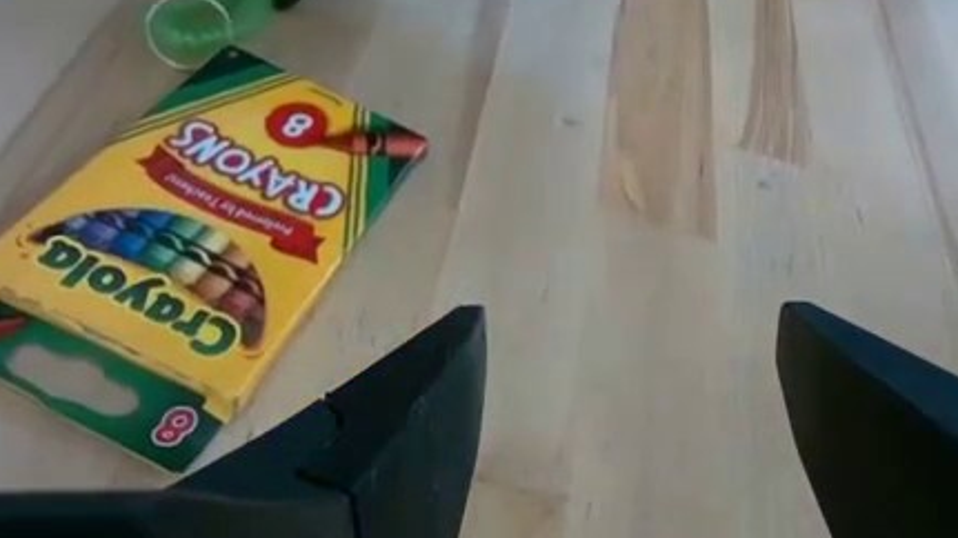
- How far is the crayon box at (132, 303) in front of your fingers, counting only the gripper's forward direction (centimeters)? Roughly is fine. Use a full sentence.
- Projected onto the approach axis, the distance from the fingertips to the crayon box comes to 6 cm.
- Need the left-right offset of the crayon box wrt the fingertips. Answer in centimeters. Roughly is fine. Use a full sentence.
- The left-right offset of the crayon box with respect to the end effector is 12 cm to the left.
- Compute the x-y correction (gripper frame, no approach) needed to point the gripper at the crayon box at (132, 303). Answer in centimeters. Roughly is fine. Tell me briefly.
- Go 12 cm to the left and 2 cm down.
